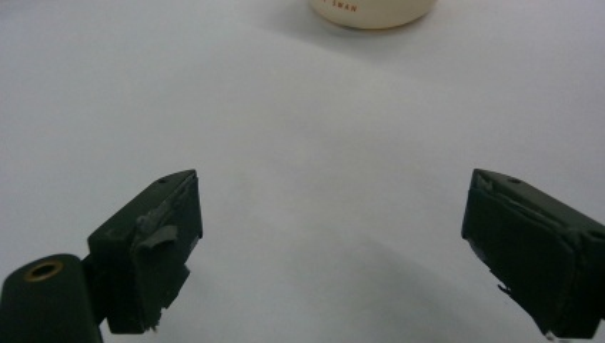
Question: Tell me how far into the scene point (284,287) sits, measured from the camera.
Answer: 128 millimetres

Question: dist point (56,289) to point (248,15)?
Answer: 247 millimetres

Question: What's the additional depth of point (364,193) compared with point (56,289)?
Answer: 95 millimetres

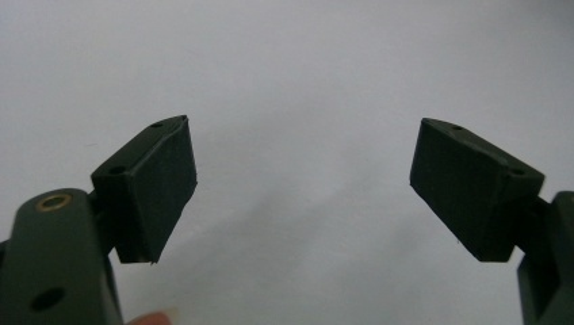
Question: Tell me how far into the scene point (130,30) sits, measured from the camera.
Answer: 197 millimetres

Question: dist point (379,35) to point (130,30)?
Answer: 171 millimetres

